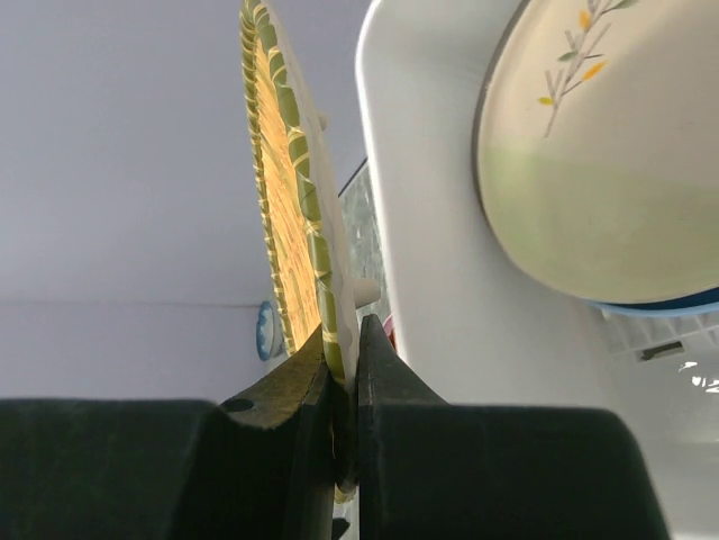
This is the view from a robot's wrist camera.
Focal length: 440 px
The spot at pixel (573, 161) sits 9.3 inches from the camera.
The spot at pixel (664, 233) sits 7.4 inches from the camera.
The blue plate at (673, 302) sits 7.3 inches from the camera.
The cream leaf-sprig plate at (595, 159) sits 8.8 inches from the camera.
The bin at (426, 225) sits 11.3 inches from the camera.
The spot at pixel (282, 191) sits 8.1 inches from the camera.
